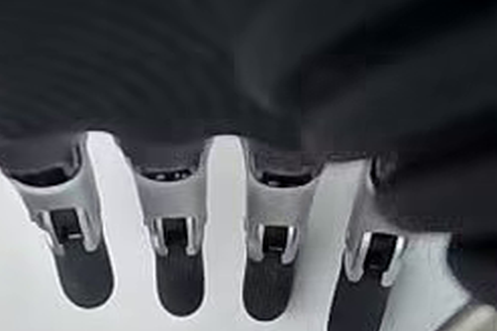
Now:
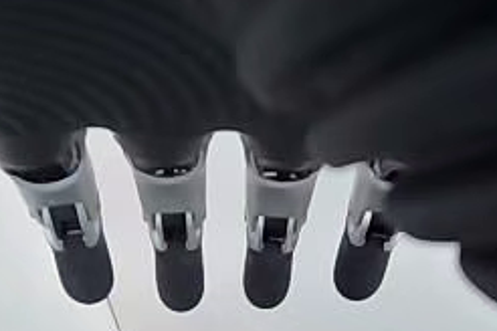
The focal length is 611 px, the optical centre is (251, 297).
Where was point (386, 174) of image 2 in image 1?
on the gripper
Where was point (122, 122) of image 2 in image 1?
on the gripper
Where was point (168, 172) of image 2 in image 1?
on the gripper
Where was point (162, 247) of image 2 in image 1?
on the gripper
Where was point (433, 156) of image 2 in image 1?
on the gripper
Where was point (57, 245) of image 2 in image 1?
on the gripper
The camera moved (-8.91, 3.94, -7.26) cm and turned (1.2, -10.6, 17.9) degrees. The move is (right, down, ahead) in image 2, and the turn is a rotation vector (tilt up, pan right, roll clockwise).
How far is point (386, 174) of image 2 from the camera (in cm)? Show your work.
In image 1: it moves with the camera, so can't triangulate
Depth by eye ≈ 8.6 cm
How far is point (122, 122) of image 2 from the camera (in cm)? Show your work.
In image 1: it moves with the camera, so can't triangulate
Depth by eye ≈ 8.5 cm
